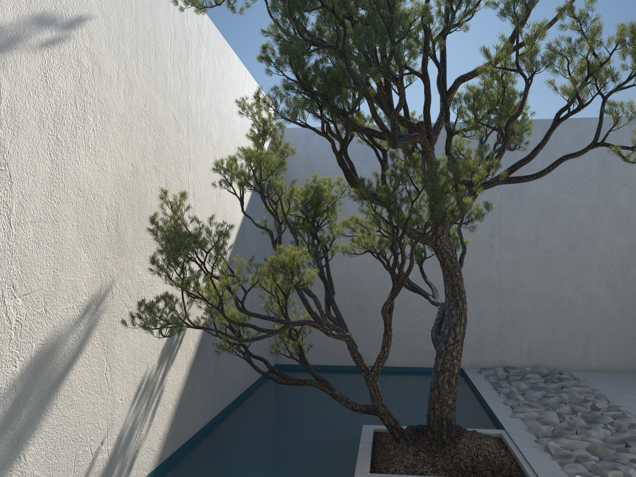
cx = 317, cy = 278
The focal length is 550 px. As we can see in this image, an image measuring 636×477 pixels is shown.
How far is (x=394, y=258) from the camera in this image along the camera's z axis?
9.74 feet

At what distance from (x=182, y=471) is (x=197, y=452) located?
13.1 inches

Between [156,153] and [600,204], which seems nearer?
[156,153]

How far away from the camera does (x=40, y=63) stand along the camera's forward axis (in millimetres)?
2112

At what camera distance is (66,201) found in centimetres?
228

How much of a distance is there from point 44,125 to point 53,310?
72cm

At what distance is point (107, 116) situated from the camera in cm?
261

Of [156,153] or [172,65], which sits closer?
[156,153]

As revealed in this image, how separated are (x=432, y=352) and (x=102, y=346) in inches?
171

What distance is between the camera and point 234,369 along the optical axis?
4.75m

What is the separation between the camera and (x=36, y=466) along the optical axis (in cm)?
209

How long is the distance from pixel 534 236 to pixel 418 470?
3.79 m

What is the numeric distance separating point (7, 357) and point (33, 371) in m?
0.16

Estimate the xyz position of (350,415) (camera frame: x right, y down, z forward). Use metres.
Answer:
(0.26, 1.10, 4.43)

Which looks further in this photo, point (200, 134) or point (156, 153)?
point (200, 134)

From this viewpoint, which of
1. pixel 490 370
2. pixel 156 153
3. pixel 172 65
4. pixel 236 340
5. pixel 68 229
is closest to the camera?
pixel 68 229

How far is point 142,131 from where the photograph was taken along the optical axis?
298cm

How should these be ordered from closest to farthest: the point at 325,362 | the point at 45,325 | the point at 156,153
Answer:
1. the point at 45,325
2. the point at 156,153
3. the point at 325,362

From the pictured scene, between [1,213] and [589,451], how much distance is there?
344cm

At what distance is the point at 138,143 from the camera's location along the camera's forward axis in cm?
293

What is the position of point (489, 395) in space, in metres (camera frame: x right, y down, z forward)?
(1.52, 1.04, 4.89)

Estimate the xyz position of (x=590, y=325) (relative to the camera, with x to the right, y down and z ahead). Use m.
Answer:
(2.97, 0.52, 5.99)

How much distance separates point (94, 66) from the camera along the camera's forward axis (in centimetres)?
249
